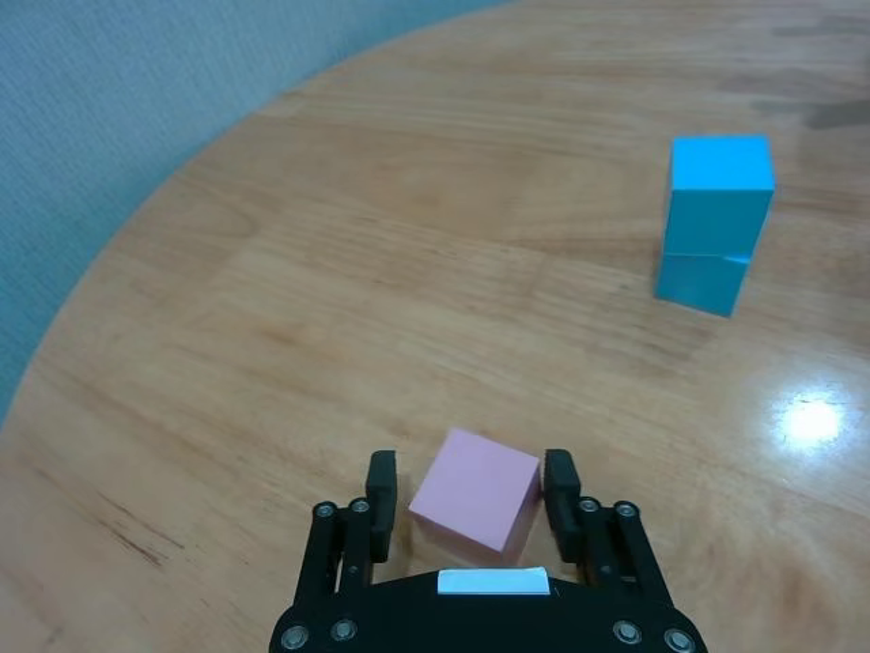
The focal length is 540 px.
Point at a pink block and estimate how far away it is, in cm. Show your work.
Location: (479, 493)
Edges: (462, 535), (503, 447)
Size in pixels = sqrt((503 - 462)^2 + (535 - 447)^2) = 97 px
True size: about 3.0 cm
Distance from the camera = focal length * true size / size in pixels = 540 * 3.0 / 97 = 16.7 cm
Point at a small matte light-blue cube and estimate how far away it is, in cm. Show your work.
Location: (721, 173)
Edges: (716, 255), (723, 137)
Size in pixels = sqrt((723 - 716)^2 + (255 - 137)^2) = 118 px
True size: about 4.1 cm
Distance from the camera = focal length * true size / size in pixels = 540 * 4.1 / 118 = 18.8 cm
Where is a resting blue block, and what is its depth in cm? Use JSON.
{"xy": [699, 282], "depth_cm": 20.5}
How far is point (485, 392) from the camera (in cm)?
21.2
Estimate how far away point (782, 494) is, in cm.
16.7
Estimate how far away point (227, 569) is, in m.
0.19
